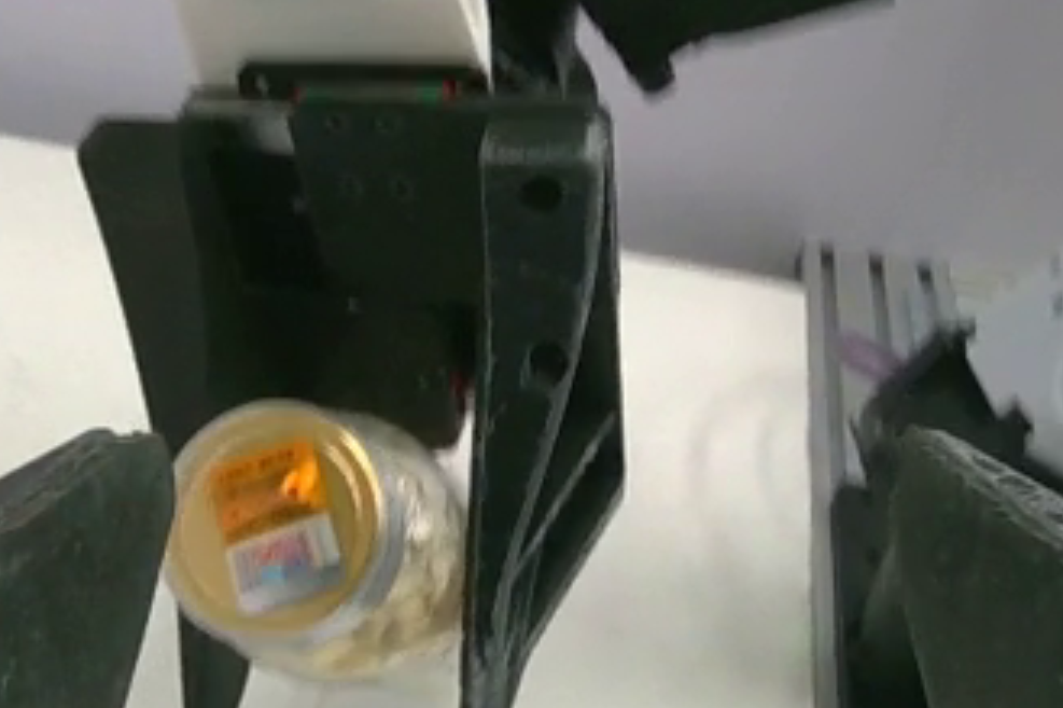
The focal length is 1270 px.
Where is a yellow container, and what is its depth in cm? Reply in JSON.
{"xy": [315, 538], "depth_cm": 20.4}
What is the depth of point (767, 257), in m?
0.78
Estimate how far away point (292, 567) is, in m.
0.20
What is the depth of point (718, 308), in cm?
70.2
